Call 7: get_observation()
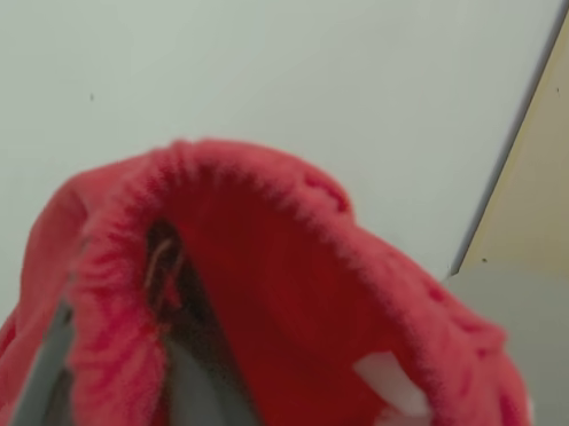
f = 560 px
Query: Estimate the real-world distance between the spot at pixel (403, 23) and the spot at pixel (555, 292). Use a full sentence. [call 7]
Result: A straight line from the spot at pixel (403, 23) to the spot at pixel (555, 292) would be 550mm long.
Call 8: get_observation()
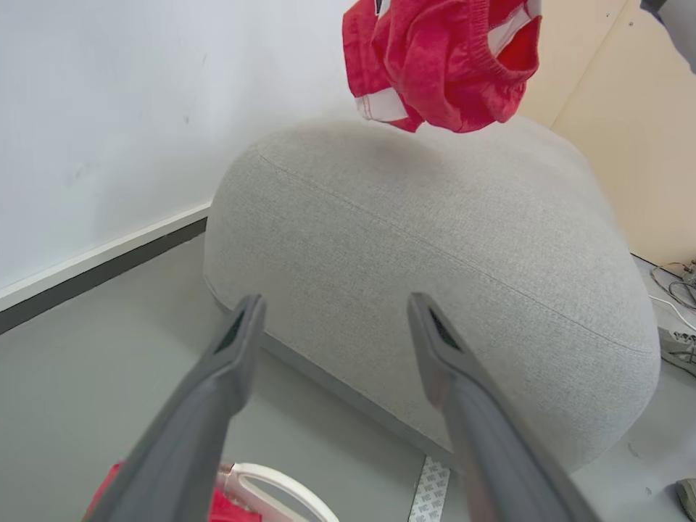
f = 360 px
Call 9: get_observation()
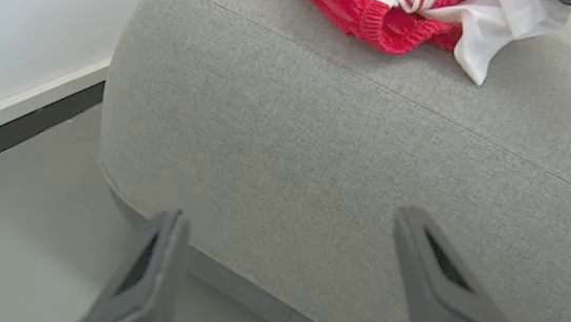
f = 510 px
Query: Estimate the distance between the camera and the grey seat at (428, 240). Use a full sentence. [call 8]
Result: The grey seat at (428, 240) appears at a camera distance of 375mm.
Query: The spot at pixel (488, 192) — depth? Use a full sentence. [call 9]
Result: The camera sees the spot at pixel (488, 192) at a depth of 358mm.
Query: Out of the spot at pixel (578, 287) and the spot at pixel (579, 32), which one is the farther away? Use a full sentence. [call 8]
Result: Seen from the camera, of the spot at pixel (578, 287) and the spot at pixel (579, 32) the further one is the spot at pixel (579, 32).
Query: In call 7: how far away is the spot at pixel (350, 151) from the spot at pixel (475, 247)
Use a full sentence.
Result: The distance of the spot at pixel (475, 247) from the spot at pixel (350, 151) is about 641mm.
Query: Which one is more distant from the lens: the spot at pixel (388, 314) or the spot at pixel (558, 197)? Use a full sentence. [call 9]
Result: In terms of distance to the camera, between the spot at pixel (388, 314) and the spot at pixel (558, 197) the larger belongs to the spot at pixel (388, 314).
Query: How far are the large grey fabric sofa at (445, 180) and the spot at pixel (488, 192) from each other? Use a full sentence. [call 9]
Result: The straight-line distance between the large grey fabric sofa at (445, 180) and the spot at pixel (488, 192) is 30mm.
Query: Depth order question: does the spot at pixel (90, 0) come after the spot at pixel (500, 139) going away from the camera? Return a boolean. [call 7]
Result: false
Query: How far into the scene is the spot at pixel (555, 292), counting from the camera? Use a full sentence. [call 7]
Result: The depth of the spot at pixel (555, 292) is 1149mm.
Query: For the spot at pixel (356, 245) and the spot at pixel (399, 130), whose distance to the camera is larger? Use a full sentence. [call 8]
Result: Given the spot at pixel (356, 245) and the spot at pixel (399, 130), the farther one from the lens is the spot at pixel (399, 130).
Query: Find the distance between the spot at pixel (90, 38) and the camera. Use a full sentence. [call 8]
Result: The spot at pixel (90, 38) has a depth from the camera of 402mm.
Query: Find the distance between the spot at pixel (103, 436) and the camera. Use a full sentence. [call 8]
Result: The estimated depth of the spot at pixel (103, 436) from the camera is 406mm.
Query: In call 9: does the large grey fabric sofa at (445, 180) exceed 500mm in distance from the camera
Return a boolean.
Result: false
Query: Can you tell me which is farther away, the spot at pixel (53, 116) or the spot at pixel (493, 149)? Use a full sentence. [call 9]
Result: Given the spot at pixel (53, 116) and the spot at pixel (493, 149), the farther one from the lens is the spot at pixel (53, 116).
